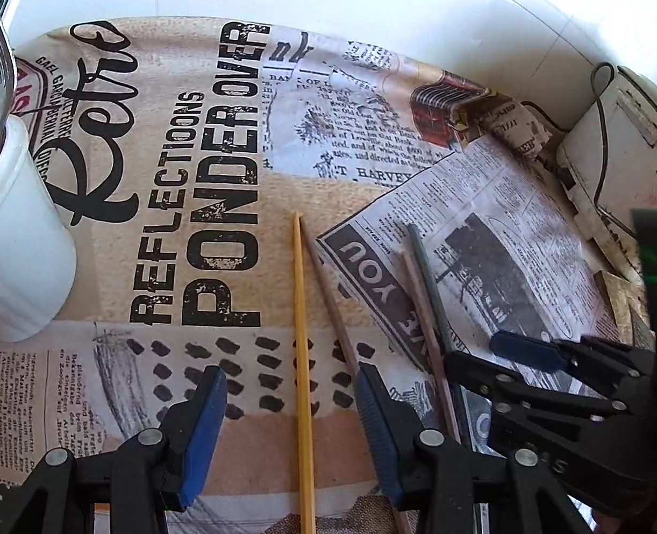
> camera distance: the spot at pixel [438, 173] less than the spot at pixel [306, 296]?
[A] No
[B] Yes
[A] No
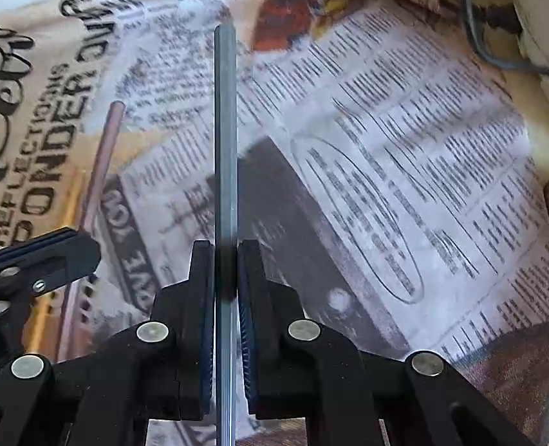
> camera distance: the spot at pixel [262, 440] less than the spot at pixel [399, 224]?
[A] No
[B] Yes
[B] Yes
